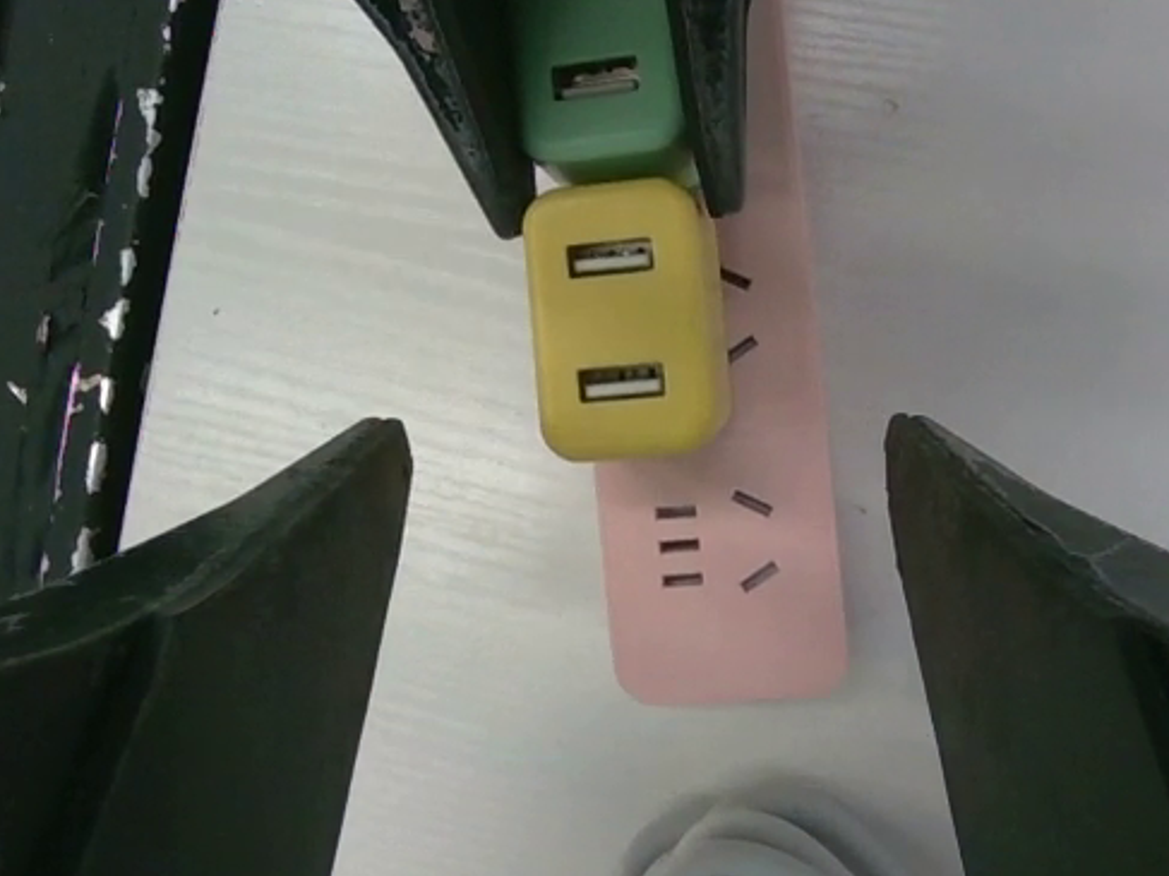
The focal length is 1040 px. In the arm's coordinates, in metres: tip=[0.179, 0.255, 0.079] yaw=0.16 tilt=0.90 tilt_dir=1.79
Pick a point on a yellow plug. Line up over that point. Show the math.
Yellow plug: pixel (618, 236)
Spot straight below the gripper: (641, 435)
Error right in the image: about -0.004 m
Error up in the image: about 0.028 m
Image right, in the arm's axes = (cos(yaw), sin(yaw)) = (cos(0.16), sin(0.16)) = (0.987, 0.159)
Image up, in the arm's axes = (-sin(yaw), cos(yaw)) = (-0.159, 0.987)
Move = error right * image right + error up * image up = -0.004 * (0.987, 0.159) + 0.028 * (-0.159, 0.987) = (-0.008, 0.027) m
New position = tip + move = (0.179, 0.255) + (-0.008, 0.027) = (0.171, 0.282) m
Distance to move = sqrt((-0.008)^2 + 0.027^2) = 0.028 m
Lined up to begin with (within 0.02 m)? 0.028 >= 0.02, so no
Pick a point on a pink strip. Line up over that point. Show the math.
Pink strip: pixel (730, 637)
Spot straight below the gripper: (641, 435)
Error right in the image: about 0.012 m
Error up in the image: about -0.044 m
Image right, in the arm's axes = (cos(yaw), sin(yaw)) = (cos(0.16), sin(0.16)) = (0.987, 0.159)
Image up, in the arm's axes = (-sin(yaw), cos(yaw)) = (-0.159, 0.987)
Move = error right * image right + error up * image up = 0.012 * (0.987, 0.159) + (-0.044) * (-0.159, 0.987) = (0.019, -0.042) m
New position = tip + move = (0.179, 0.255) + (0.019, -0.042) = (0.198, 0.213) m
Distance to move = sqrt(0.019^2 + (-0.042)^2) = 0.046 m
Lined up to begin with (within 0.02 m)? 0.046 >= 0.02, so no
